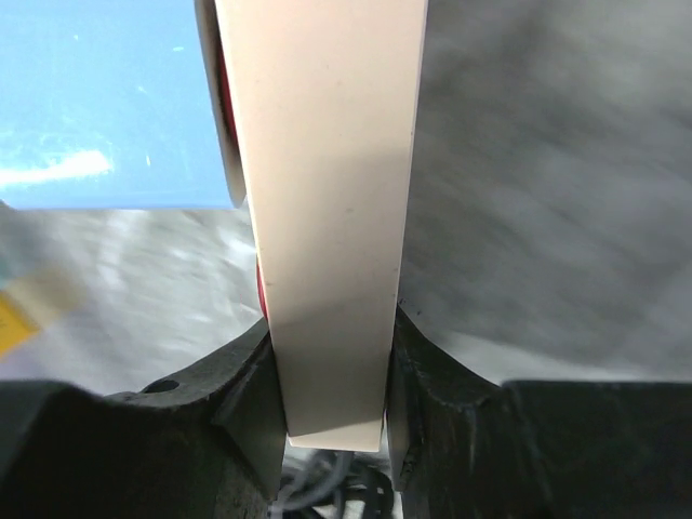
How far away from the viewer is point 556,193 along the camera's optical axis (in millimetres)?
102

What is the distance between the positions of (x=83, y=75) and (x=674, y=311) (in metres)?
0.138

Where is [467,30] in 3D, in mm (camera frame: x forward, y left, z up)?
(92, -25, 49)

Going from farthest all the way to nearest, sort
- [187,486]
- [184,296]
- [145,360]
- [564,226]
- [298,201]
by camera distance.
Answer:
[145,360] → [184,296] → [564,226] → [298,201] → [187,486]

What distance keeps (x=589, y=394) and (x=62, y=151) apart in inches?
3.66

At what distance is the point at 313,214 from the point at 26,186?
57 millimetres

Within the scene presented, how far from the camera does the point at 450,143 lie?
0.355 ft

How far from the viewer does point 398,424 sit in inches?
3.70

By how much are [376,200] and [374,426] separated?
7.6 centimetres

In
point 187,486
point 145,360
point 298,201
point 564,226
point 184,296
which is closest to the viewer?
point 187,486

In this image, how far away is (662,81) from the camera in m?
0.080

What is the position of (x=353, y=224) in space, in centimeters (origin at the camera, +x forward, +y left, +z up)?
(8.4, 0.0, 0.6)

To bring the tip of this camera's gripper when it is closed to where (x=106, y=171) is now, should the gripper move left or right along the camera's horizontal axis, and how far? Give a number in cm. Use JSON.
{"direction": "left", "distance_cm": 4.3}

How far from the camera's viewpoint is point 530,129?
97mm

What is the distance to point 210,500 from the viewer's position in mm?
70

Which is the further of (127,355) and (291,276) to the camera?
(127,355)

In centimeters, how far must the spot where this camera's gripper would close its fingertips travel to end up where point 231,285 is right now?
7.3

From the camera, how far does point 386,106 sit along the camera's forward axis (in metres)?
0.071

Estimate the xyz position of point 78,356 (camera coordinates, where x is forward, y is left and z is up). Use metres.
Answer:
(0.427, 0.280, -0.100)

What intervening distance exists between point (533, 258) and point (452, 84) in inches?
2.00

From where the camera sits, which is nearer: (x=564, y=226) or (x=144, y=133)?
(x=144, y=133)

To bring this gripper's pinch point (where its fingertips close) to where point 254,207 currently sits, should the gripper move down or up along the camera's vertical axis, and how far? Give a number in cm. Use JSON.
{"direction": "up", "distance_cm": 2.8}

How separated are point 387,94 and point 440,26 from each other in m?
0.037

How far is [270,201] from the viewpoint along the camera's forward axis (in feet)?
0.267

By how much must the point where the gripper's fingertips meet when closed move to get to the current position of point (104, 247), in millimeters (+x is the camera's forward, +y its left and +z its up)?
(96, 140, 24)

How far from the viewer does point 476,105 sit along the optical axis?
3.93 inches
